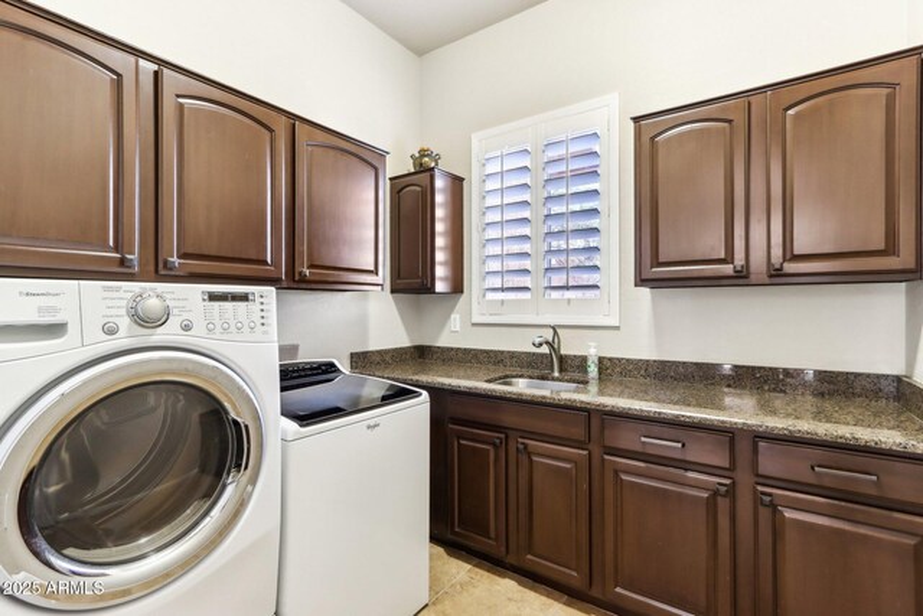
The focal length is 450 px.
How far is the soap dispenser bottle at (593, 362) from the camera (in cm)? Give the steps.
Opposite edges: (592, 342), (593, 382)
Physical span ~ 21.4 cm
Span in the image = sqrt((593 - 592)**2 + (382 - 342)**2) = 40 px
Depth = focal length * physical span / span in the image = 450 * 21.4 / 40 = 240.8 cm
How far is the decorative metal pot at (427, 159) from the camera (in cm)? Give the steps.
Opposite edges: (409, 157), (441, 157)
Physical span ~ 20.0 cm
Span in the image = 441 - 409 = 32 px
Depth = focal length * physical span / span in the image = 450 * 20.0 / 32 = 281.2 cm
